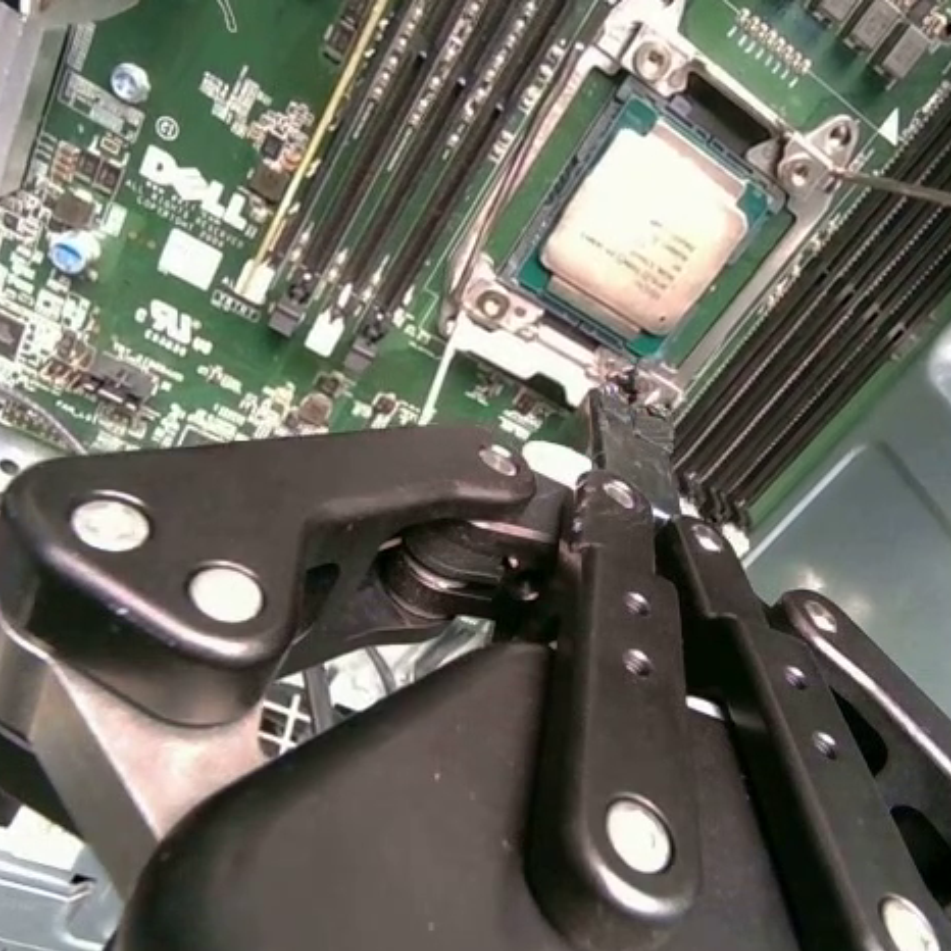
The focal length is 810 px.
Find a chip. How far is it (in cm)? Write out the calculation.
Location: (649, 229)
Opposite edges: (589, 315), (704, 151)
Size in pixels = sqrt((704 - 589)**2 + (315 - 151)**2) = 200 px
Actual size ~ 4.9 cm
Distance = focal length * actual size / size in pixels = 810 * 4.9 / 200 = 19.8 cm
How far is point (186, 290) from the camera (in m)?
0.212
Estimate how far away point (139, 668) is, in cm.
6.4
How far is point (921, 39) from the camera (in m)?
0.184
